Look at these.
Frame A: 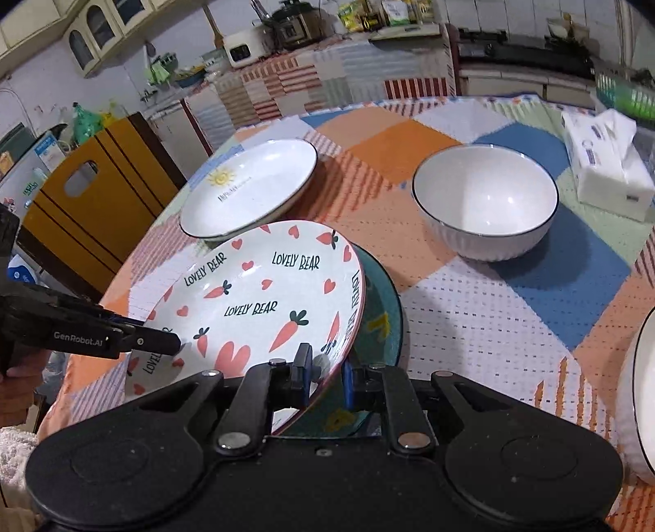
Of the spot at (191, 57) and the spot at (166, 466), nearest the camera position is the spot at (166, 466).
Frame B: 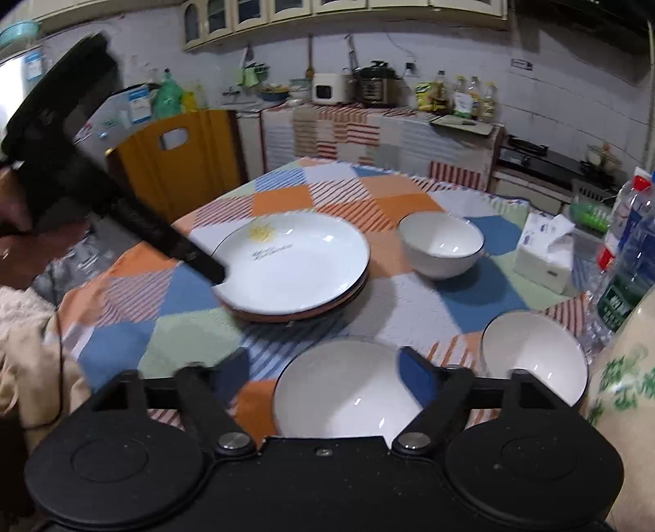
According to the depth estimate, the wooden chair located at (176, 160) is 71.1 cm from the camera.
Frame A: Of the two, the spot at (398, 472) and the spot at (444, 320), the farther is the spot at (444, 320).
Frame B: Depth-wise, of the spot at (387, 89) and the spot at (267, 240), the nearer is the spot at (267, 240).
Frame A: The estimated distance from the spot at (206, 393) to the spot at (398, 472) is 5.4 cm.
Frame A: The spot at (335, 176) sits 36.2 cm from the camera.
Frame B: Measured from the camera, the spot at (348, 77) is 145.5 cm away.
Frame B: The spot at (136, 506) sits 3.1 cm from the camera.
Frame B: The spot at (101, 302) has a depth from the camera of 39.1 cm.
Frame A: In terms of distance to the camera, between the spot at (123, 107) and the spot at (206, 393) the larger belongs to the spot at (123, 107).
